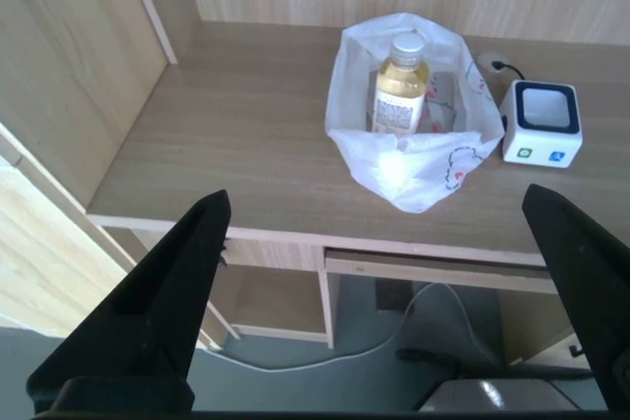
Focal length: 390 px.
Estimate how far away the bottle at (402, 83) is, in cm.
47.0
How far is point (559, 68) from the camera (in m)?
0.708
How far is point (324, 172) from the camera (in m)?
0.564
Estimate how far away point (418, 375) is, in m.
1.086
